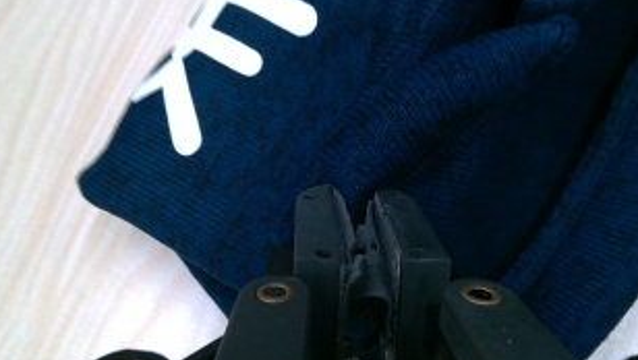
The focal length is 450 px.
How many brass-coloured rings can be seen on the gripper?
There are two brass-coloured rings on the gripper.

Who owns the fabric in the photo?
Can't tell from the photo

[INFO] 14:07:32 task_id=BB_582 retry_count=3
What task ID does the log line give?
BB_582

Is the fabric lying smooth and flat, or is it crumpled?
Crumpled, with folds

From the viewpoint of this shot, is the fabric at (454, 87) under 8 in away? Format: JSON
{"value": true}

